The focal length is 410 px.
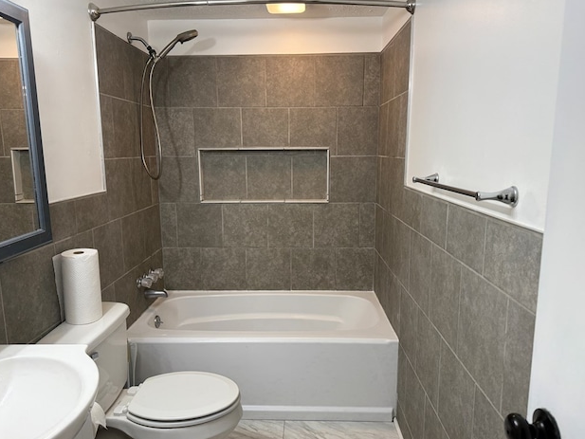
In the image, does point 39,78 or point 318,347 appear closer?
point 39,78

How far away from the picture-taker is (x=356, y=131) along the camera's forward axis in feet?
9.35

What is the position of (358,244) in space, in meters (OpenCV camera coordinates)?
(0.48, 0.18, 3.00)

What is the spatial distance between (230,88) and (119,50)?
2.46 ft

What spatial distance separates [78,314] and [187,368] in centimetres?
84

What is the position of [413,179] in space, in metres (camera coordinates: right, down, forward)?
(0.49, -0.16, 1.67)

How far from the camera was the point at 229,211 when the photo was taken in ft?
9.79

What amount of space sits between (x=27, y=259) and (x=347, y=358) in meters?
1.64

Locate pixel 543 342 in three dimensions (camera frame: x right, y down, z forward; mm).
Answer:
(412, 202, 675)

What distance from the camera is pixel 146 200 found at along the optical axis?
271 centimetres

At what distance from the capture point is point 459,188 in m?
1.37

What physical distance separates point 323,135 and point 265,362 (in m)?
1.55

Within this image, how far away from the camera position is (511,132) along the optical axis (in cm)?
105

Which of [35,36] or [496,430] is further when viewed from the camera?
[35,36]

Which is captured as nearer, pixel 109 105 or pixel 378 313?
pixel 109 105

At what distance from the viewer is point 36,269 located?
1583mm

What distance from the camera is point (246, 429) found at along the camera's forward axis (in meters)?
2.32

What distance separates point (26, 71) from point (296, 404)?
2077 millimetres

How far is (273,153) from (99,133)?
1243mm

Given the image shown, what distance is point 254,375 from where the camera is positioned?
2.34m

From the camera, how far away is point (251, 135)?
287 centimetres

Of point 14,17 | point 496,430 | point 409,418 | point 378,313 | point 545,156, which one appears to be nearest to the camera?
point 545,156

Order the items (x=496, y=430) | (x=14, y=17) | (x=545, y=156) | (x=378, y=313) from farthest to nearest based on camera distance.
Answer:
(x=378, y=313)
(x=14, y=17)
(x=496, y=430)
(x=545, y=156)
